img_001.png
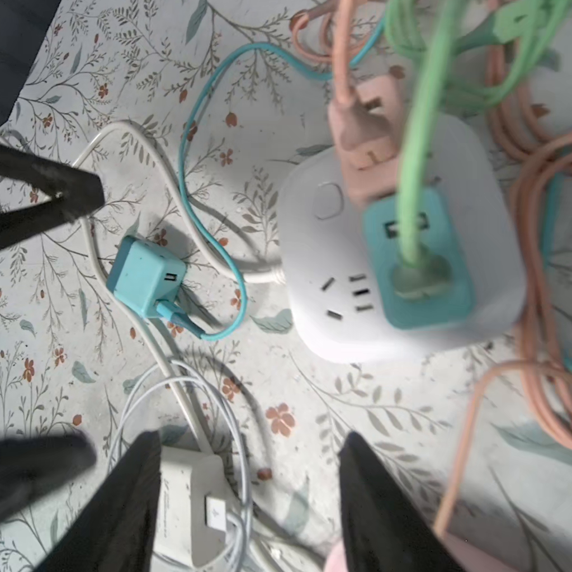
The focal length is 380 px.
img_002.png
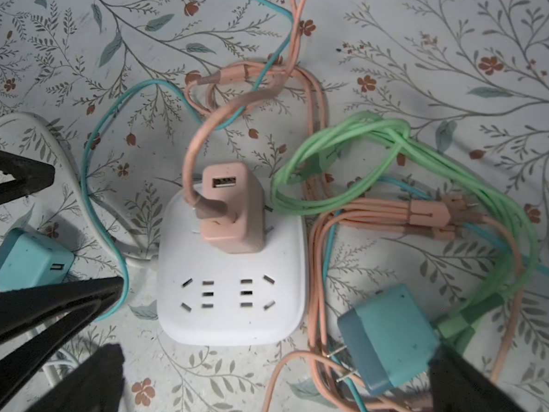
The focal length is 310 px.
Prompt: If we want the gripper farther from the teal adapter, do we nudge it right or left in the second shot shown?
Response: left

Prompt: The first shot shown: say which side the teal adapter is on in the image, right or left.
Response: left

